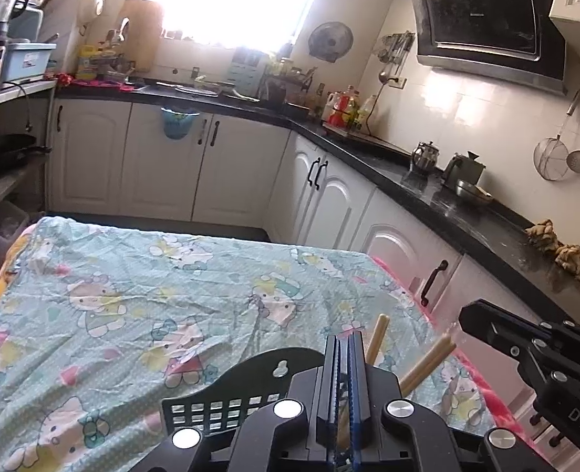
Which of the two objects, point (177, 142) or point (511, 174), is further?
point (177, 142)

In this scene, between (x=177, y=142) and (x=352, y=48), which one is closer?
(x=177, y=142)

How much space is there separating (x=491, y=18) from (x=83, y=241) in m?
1.519

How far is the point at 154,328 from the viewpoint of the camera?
0.389m

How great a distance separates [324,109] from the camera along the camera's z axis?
1.921m

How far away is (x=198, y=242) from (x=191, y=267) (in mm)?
89

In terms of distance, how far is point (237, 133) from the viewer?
1.554 meters

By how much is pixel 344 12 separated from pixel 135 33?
1.359 metres

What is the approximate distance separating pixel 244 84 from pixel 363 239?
1.451 m

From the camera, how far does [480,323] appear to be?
0.482ft

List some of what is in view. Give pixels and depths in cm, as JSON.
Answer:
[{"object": "black utensil basket", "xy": [215, 408], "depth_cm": 20.7}, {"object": "cloth-covered bench", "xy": [104, 303], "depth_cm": 39.8}]

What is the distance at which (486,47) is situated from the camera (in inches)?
40.21

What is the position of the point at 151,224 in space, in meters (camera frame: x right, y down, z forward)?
(-0.738, -0.075, 1.614)

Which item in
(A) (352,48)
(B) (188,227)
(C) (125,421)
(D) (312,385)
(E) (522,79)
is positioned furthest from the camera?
(A) (352,48)

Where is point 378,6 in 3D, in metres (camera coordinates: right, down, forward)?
(0.547, -1.680, 1.845)

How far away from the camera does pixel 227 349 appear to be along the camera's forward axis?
0.392 metres

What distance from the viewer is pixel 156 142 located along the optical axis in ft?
4.725

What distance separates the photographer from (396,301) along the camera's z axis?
606mm
